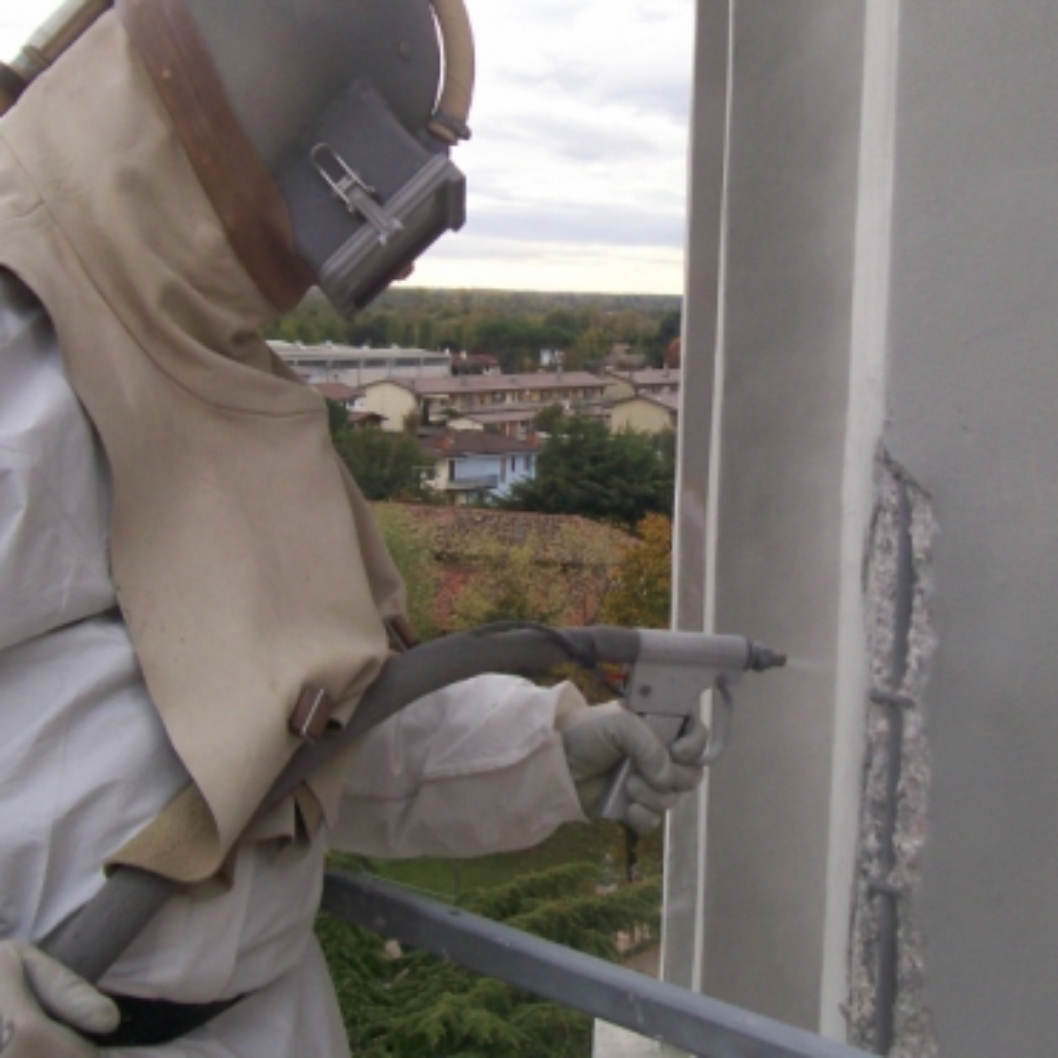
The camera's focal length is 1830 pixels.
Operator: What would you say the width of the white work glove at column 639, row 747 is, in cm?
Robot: 9.9 centimeters
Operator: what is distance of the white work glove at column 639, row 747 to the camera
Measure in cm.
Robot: 170.4 centimeters
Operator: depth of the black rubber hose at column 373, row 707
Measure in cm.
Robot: 149.6 centimeters
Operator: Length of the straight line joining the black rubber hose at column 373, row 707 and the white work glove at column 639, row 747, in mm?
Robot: 301 millimeters
